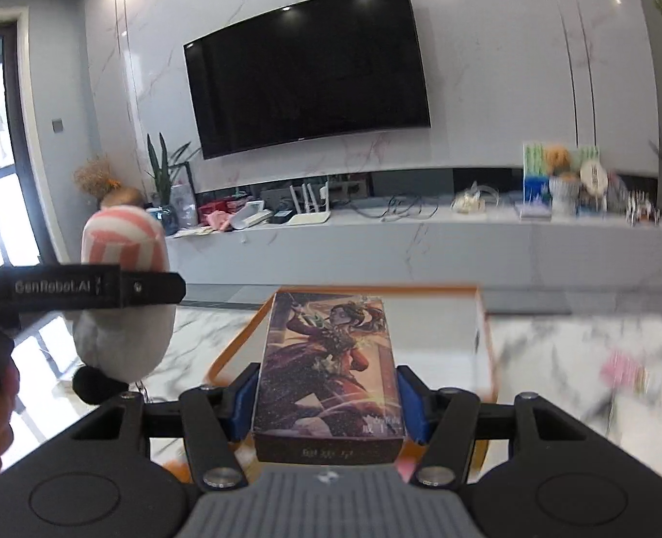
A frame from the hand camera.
Would you say the point at [525, 53] or the flat picture-printed card box at [329, 371] is farther from the camera?
=> the point at [525, 53]
